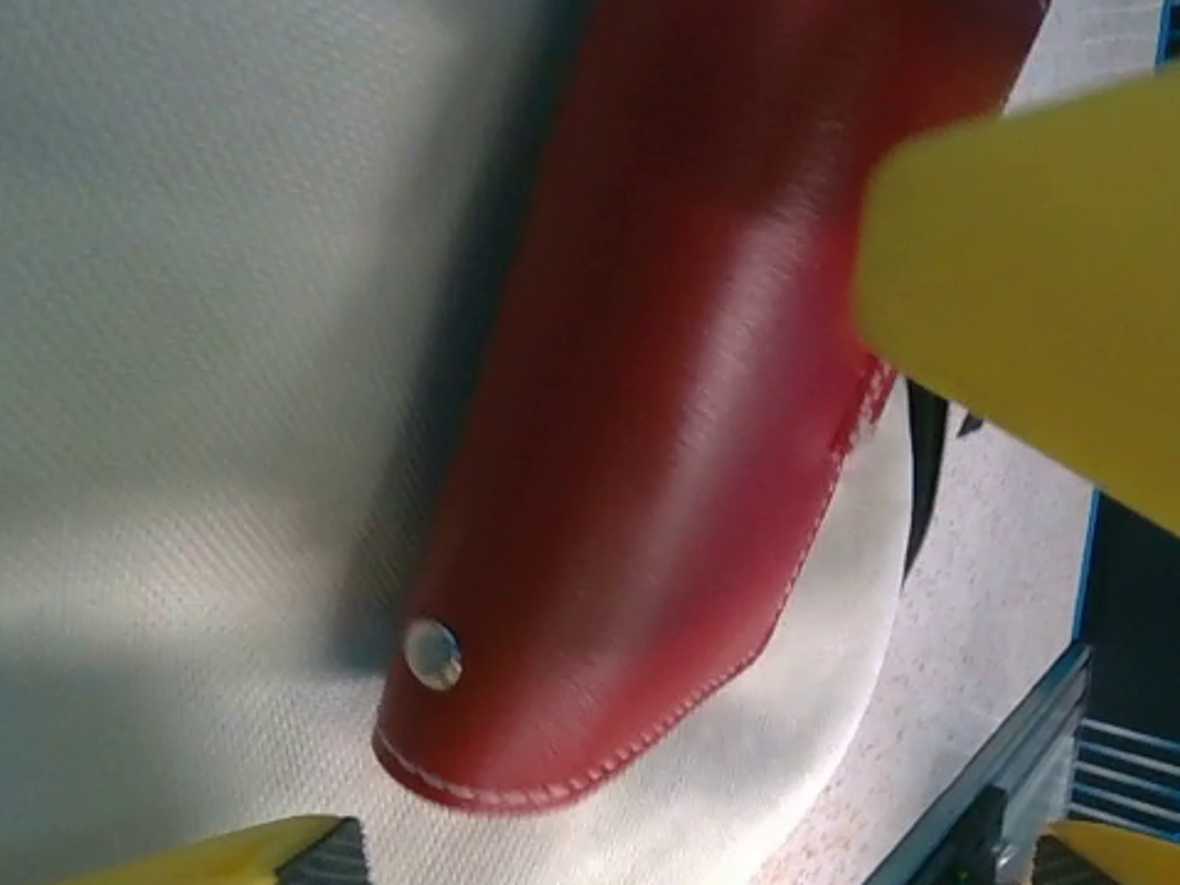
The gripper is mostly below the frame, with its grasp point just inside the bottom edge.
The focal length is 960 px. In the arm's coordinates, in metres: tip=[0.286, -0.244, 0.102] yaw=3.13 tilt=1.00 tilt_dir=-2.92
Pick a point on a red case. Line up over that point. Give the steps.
Red case: at (681, 388)
Where the gripper would land: (191, 655)
Error right in the picture ≈ 0.055 m
Error up in the picture ≈ 0.038 m
Picture right, in the arm's axes = (cos(yaw), sin(yaw)) = (cos(3.13), sin(3.13)) = (-1.000, 0.012)
Picture up, in the arm's axes = (-sin(yaw), cos(yaw)) = (-0.012, -1.000)
Move = error right · picture right + error up · picture up = 0.055 · (-1.000, 0.012) + 0.038 · (-0.012, -1.000) = (-0.055, -0.037) m
New position = tip + move = (0.286, -0.244) + (-0.055, -0.037) = (0.231, -0.281) m
Length of the move = √((-0.055)² + (-0.037)²) = 0.066 m
Lined up to begin with (within 0.02 m)? 0.066 ≥ 0.02, so no
